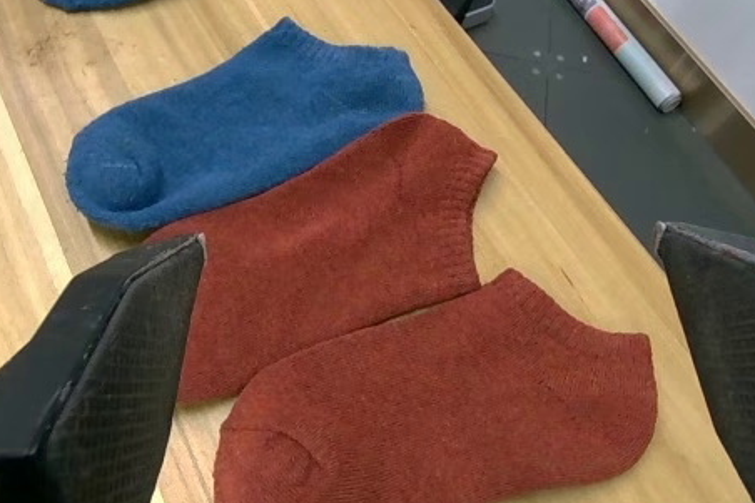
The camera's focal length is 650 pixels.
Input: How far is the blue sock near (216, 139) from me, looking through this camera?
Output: It's 0.327m away.
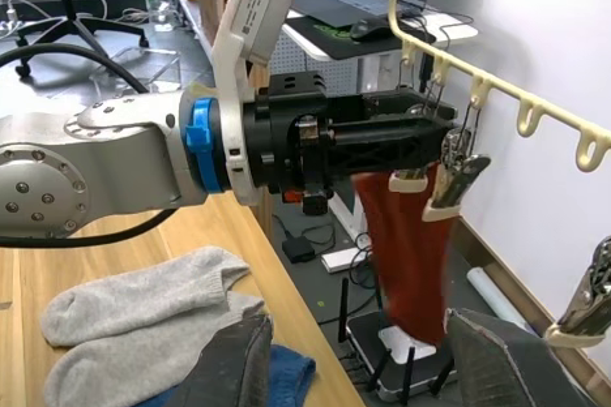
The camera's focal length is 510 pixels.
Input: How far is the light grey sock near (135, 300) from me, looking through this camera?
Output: It's 0.474m away.
